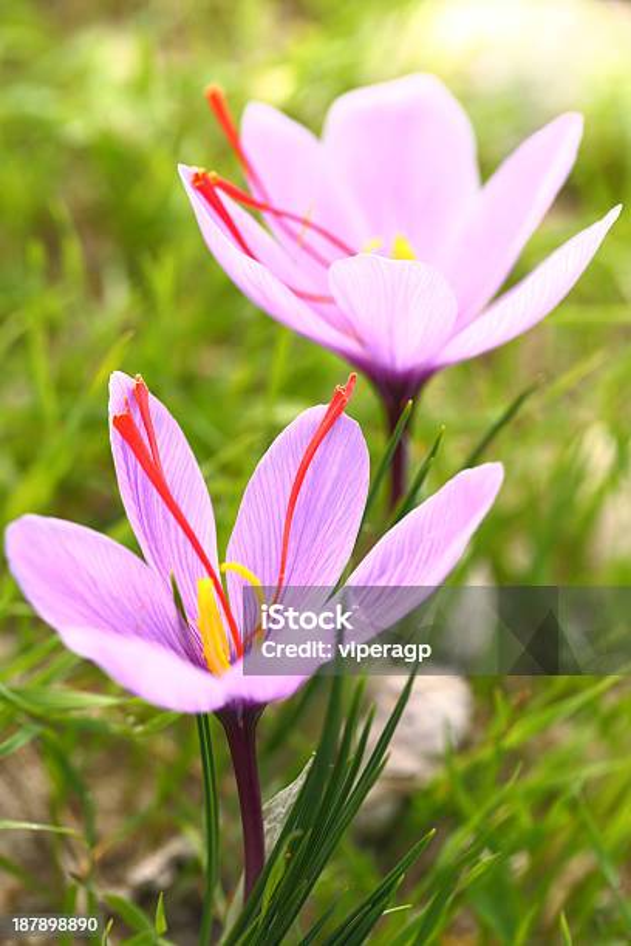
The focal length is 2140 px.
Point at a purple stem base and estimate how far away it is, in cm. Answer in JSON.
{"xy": [246, 789], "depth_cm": 19.6}
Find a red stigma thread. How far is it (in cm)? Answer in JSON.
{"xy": [164, 490], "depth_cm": 19.8}
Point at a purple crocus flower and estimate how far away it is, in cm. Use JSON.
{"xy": [392, 229], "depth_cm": 26.7}
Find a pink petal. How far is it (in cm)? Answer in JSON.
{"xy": [153, 507], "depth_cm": 20.2}
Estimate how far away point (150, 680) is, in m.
0.175
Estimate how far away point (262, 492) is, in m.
0.207
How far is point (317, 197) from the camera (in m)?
0.263
